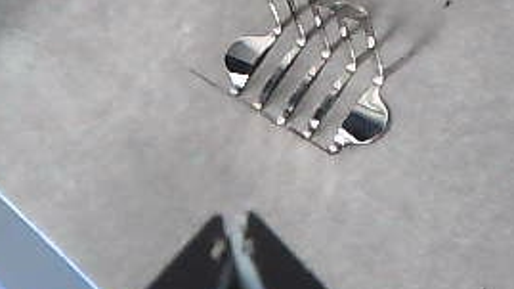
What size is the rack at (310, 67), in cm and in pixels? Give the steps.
True size ≈ 8.7 cm
Opposite edges: (287, 129), (349, 0)
Size in the image = √((349 − 287)² + (129 − 0)²) = 143 px
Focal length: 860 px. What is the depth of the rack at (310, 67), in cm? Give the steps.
Depth = focal length × true size ÷ size in the image = 860 × 8.7 ÷ 143 = 52.3 cm
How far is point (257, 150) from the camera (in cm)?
49.3
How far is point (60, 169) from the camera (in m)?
0.537
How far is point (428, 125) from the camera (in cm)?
46.1
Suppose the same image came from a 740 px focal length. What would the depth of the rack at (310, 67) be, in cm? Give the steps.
Depth = focal length × true size ÷ size in the image = 740 × 8.7 ÷ 143 = 45.0 cm
